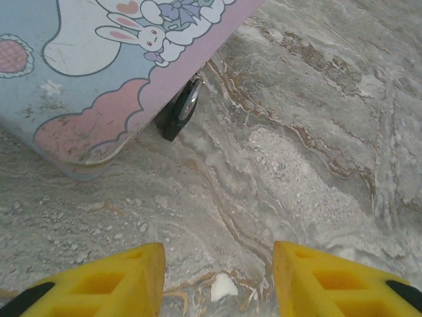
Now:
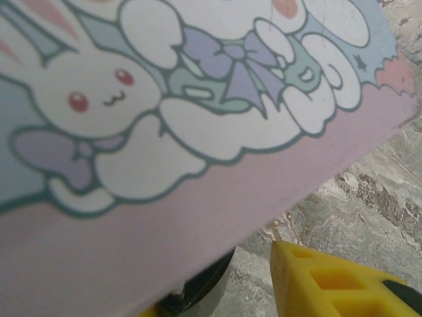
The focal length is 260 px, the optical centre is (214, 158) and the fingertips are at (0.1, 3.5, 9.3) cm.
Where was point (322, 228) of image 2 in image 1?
[245, 58]
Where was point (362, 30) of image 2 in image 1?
out of view
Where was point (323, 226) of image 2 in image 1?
[245, 57]
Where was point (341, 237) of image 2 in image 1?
[261, 67]
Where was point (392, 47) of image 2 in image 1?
out of view
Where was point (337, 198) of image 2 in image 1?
[261, 43]
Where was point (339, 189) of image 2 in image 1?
[263, 38]
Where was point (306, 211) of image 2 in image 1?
[232, 47]
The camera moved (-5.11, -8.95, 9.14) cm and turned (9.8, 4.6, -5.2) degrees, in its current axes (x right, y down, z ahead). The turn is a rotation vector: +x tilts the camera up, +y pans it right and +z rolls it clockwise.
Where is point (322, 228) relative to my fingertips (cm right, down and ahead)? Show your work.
Match in image 1: (245, 58)
Lens distortion: small
Without the rotation = (245, 58) rotated by (-9.8, -4.6, 5.2) degrees = (229, 109)
Disparity in y = 109 - 228 = -119 px
Pixels from centre = 109 - 158 = -49 px
Depth = (focal length · move down - pixels from centre · move ahead) / disparity = (260 · (-8.95) - (-49) · 9.14) / (-119) = (-2327 - (-447.86)) / (-119) = -1879.14 / (-119) = 15.8 cm
Right of the camera = (x - centre x) · depth / focal length = (322 - 214) · 15.8 / 260 = 6.6 cm
Down from the camera = (y - centre y) · depth / focal length = (228 - 158) · 15.8 / 260 = 4.3 cm
Offset = (right, down, depth) - fingertips = (6.6, 4.3, 15.8) - (0.1, 3.5, 9.3) = (6.5, 0.8, 6.5) cm
Between the fingers? no
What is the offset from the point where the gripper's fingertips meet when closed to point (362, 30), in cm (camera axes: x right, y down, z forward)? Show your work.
Match in image 1: out of view, so can't triangulate
Estimated depth ≈ 7.4 cm
Right of the camera = (x - centre x) · depth / focal length = (362 - 214) · 7.4 / 260 = 4.2 cm
Down from the camera = (y - centre y) · depth / focal length = (30 - 158) · 7.4 / 260 = -3.6 cm
Offset = (right, down, depth) - fingertips = (4.2, -3.6, 7.4) - (0.1, 3.5, 9.3) = (4.1, -7.1, -1.9) cm
Between the fingers? no
